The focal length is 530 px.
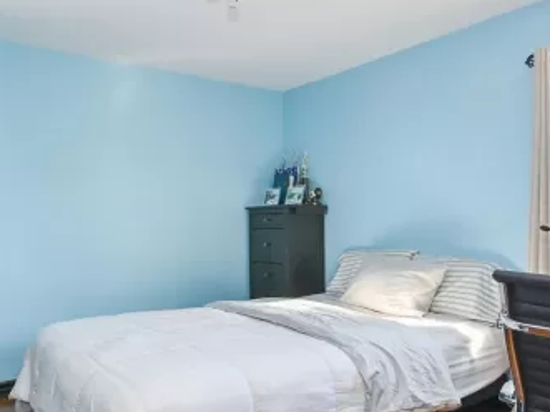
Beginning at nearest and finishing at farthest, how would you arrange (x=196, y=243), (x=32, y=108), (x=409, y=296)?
(x=409, y=296) → (x=32, y=108) → (x=196, y=243)

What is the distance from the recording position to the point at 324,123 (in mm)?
4571

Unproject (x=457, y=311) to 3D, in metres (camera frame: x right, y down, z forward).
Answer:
(1.08, 0.62, 3.03)

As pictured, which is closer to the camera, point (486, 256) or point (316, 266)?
point (486, 256)

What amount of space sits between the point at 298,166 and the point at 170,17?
1.94 metres

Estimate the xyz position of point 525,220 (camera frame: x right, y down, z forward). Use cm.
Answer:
(148, 9, 302)

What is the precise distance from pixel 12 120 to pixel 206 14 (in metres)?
1.54

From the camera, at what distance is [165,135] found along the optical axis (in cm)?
431

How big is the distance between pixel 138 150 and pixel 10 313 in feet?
4.82

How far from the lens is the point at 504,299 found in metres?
1.64

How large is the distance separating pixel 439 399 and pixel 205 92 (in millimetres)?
3172

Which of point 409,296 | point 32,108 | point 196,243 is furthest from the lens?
point 196,243

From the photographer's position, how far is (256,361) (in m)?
2.09

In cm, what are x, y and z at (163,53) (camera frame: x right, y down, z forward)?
(-80, -111, 395)

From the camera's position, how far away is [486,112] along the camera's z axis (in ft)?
10.8

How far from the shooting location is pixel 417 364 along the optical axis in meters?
2.38

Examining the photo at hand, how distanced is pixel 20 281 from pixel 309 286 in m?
2.17

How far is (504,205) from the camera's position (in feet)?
10.4

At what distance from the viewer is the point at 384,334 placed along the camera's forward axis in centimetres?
249

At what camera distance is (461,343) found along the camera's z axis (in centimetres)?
264

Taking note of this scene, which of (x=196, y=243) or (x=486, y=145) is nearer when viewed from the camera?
(x=486, y=145)

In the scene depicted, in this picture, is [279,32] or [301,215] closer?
[279,32]

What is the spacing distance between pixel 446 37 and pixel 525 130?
0.92 metres
